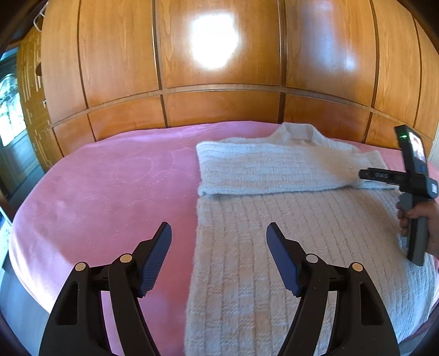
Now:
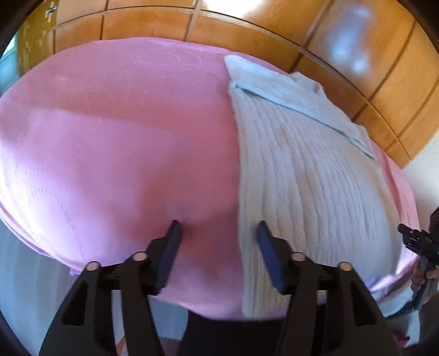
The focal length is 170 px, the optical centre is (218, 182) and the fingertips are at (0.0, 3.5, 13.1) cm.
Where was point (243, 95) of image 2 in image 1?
[209, 206]
